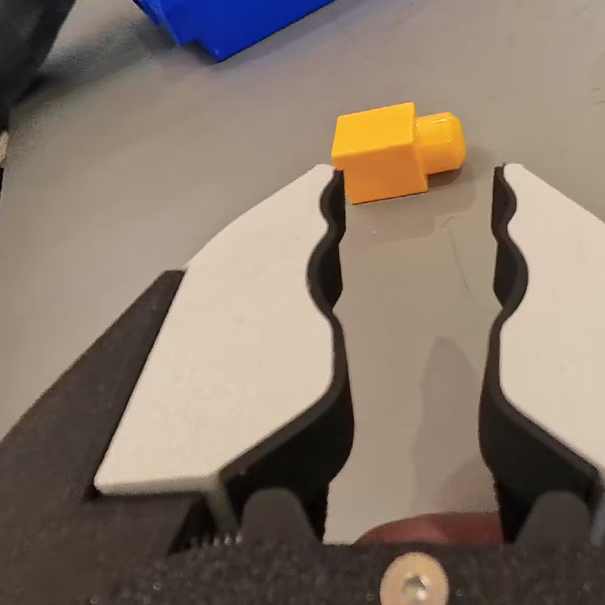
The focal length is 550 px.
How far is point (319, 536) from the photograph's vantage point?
18.1 centimetres

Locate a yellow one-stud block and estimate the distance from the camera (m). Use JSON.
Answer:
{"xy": [390, 149], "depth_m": 0.228}

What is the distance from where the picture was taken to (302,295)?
9.1cm

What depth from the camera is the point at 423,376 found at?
0.196 metres

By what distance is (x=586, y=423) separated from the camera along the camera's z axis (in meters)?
0.065

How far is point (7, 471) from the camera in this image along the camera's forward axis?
7.5 centimetres

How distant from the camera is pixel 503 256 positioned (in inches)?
3.74

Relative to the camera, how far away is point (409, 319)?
0.696ft

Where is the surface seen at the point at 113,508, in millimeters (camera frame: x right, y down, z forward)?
(-19, 21, 70)

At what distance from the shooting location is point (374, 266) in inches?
9.23
